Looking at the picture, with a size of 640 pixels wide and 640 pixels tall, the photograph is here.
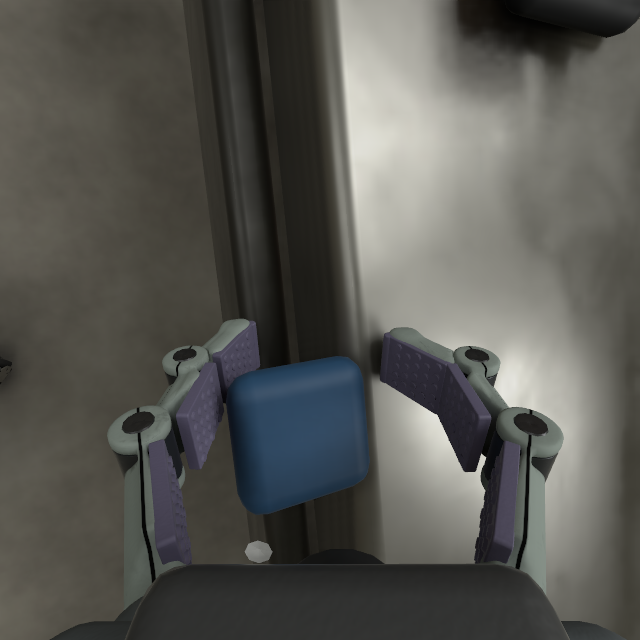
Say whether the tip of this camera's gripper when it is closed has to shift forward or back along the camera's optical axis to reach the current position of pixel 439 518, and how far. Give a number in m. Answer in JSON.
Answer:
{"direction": "forward", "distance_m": 0.023}

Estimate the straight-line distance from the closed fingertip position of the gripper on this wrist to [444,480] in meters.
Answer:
0.09

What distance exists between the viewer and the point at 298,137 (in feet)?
0.53

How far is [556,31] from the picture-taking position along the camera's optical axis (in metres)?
0.17

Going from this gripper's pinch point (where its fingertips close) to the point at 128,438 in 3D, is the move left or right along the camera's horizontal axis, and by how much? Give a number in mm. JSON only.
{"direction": "left", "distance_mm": 50}

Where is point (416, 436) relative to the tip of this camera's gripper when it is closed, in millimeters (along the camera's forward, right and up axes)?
(14, 41, -38)

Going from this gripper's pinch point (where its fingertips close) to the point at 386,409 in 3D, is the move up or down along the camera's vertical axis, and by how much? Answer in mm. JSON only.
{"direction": "down", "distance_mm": 24}

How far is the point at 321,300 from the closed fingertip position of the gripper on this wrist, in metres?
0.03

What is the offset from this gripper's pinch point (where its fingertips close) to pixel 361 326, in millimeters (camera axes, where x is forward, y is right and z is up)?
(1, 15, 11)

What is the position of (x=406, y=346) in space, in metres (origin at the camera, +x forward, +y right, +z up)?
(0.125, 0.031, -0.010)

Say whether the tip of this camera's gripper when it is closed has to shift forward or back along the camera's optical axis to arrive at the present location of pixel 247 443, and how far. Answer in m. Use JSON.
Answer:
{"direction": "back", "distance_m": 0.030}

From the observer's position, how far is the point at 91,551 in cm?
86.7

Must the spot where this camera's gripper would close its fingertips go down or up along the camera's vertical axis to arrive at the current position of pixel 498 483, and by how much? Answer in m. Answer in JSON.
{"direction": "down", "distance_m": 0.021}

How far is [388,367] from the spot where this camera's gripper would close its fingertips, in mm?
25

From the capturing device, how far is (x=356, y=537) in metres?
0.16

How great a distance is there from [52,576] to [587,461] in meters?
1.17

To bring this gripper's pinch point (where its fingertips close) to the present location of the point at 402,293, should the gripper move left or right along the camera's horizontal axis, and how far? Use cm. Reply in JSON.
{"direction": "right", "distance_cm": 3.3}

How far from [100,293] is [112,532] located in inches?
24.14

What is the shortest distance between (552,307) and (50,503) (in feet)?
3.63

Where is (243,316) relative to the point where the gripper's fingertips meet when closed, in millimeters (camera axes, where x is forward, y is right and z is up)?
(66, -48, 16)
